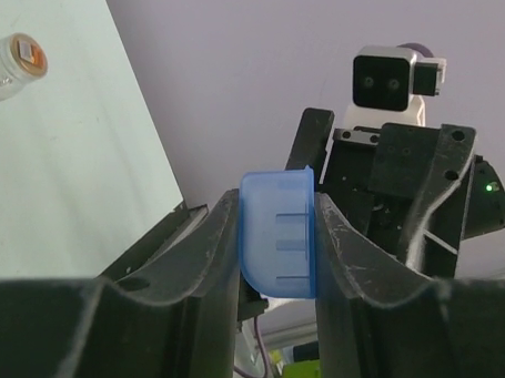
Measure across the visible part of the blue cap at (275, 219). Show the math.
Actual span ~ 3.6 cm
Endpoints: (275, 172), (277, 298)
Apparent span = sqrt((277 - 275)**2 + (298 - 172)**2) = 126 px
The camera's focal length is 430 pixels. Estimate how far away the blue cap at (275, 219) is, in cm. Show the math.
Distance from the camera = focal length * actual span / apparent span = 430 * 3.6 / 126 = 12.3 cm
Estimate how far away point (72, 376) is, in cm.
3.3
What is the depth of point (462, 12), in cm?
73.4
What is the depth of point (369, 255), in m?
0.09
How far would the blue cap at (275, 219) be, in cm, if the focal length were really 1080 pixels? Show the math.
Distance from the camera = focal length * actual span / apparent span = 1080 * 3.6 / 126 = 30.9 cm
